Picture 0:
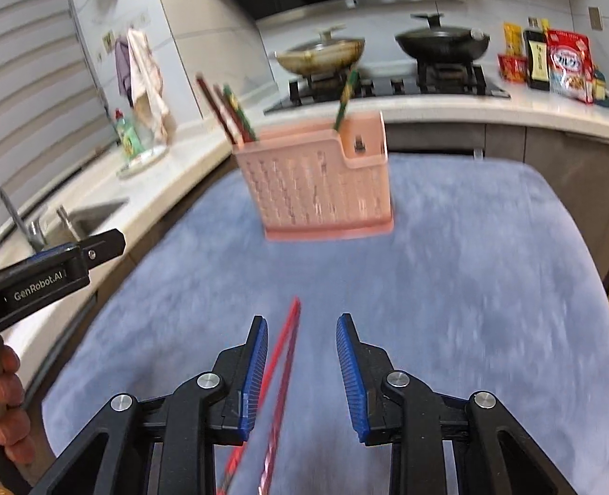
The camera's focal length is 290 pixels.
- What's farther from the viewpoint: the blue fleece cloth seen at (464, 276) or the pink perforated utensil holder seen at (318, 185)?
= pink perforated utensil holder
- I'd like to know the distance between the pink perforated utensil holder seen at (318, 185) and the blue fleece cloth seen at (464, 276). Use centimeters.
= 20.0
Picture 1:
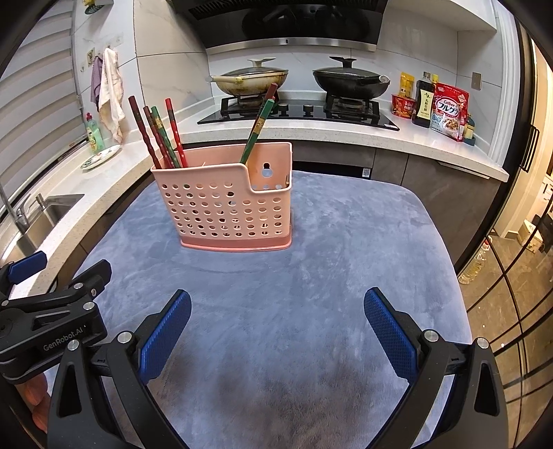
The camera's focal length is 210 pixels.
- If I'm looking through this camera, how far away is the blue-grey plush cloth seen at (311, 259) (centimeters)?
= 30.9
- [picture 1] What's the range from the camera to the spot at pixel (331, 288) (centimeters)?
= 27.2
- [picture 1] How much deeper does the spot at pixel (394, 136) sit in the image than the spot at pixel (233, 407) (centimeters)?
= 38.8
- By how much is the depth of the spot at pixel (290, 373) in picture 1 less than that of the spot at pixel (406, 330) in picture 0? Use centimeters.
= 6.6
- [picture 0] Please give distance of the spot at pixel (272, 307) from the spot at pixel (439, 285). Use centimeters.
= 18.7
